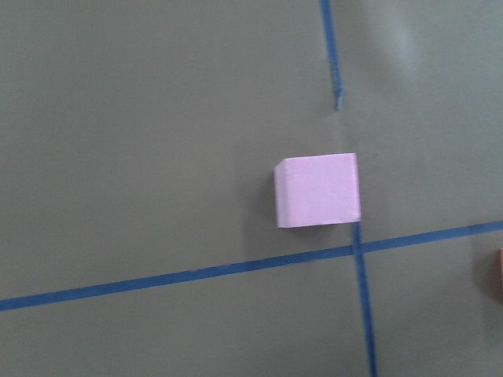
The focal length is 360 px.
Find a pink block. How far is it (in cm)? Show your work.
Position in the image: (317, 186)
Endpoints: (314, 156), (319, 224)
Size in the image = sqrt((319 - 314)**2 + (224 - 156)**2) = 68 px
Physical size ~ 5.0 cm
Depth = focal length * physical size / size in the image = 360 * 5.0 / 68 = 26.5 cm
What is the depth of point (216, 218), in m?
0.346
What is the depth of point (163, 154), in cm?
34.7
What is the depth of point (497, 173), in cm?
37.8
